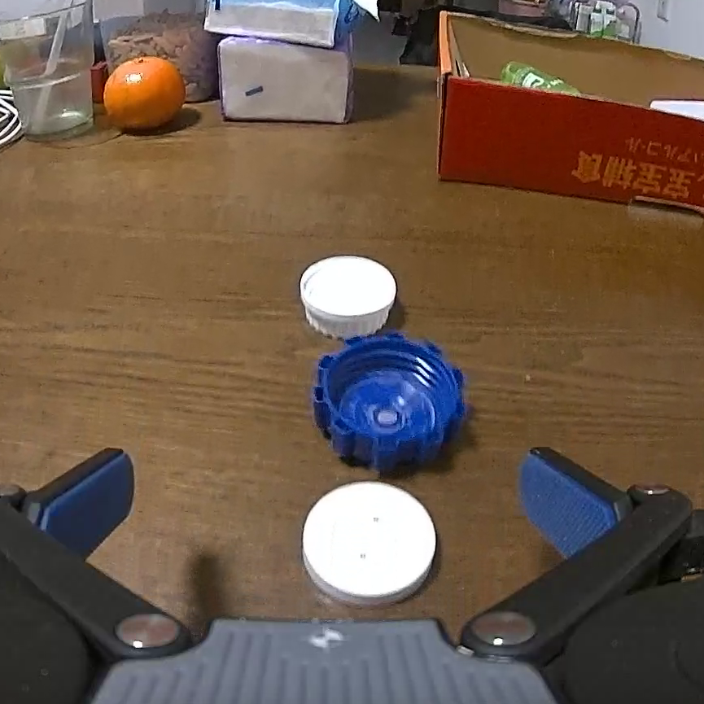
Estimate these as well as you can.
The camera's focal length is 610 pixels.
(1) To close the gap between the white cap at pixel (369, 537) and the round orange fruit at pixel (148, 89) by moving only the round orange fruit at pixel (148, 89), which way should the arm slide it in the image, left or right?
(A) left
(B) right
Solution: (B) right
(2) If the photo were rotated a quarter turn counterclockwise, would the round orange fruit at pixel (148, 89) end up nearer the bottom or top?
(A) top
(B) bottom
Solution: (B) bottom
